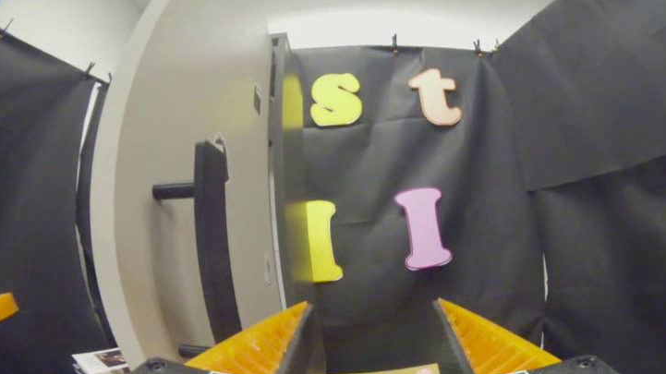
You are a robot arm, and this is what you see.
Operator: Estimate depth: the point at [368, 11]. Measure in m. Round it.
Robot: It's 1.20 m away.
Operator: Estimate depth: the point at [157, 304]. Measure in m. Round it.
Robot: It's 0.12 m away.
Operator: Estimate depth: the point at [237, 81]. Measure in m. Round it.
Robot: It's 0.31 m away.
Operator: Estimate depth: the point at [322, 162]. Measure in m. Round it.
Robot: It's 1.04 m away.
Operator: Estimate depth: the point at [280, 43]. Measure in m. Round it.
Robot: It's 0.53 m away.
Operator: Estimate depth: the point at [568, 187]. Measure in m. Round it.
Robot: It's 0.73 m away.
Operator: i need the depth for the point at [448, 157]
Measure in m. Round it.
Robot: The depth is 1.00 m.
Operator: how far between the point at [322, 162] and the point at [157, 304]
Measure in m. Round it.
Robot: It's about 0.94 m.
